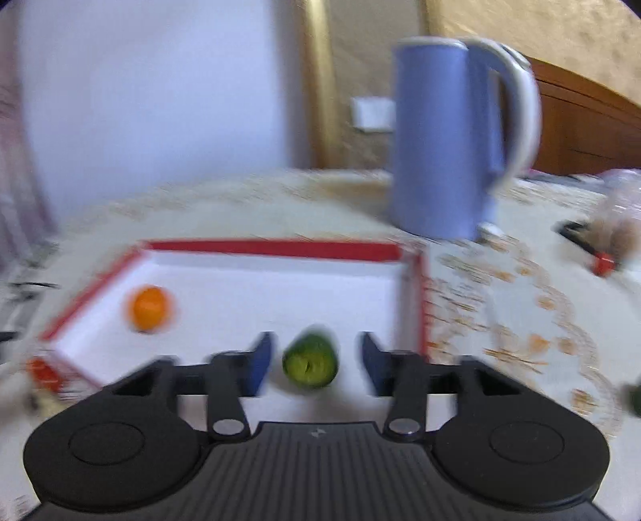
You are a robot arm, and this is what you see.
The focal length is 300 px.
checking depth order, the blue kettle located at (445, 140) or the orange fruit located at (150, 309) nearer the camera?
The orange fruit sits closer.

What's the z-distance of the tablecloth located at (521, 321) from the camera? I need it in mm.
It's about 202 millimetres away.

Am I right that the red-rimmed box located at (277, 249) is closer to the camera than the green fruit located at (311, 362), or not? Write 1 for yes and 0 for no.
0

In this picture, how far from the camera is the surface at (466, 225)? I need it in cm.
About 31.2 centimetres from the camera.

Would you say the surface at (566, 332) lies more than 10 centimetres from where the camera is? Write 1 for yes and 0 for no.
1

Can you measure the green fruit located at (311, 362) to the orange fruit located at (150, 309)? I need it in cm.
16.1 centimetres or so.

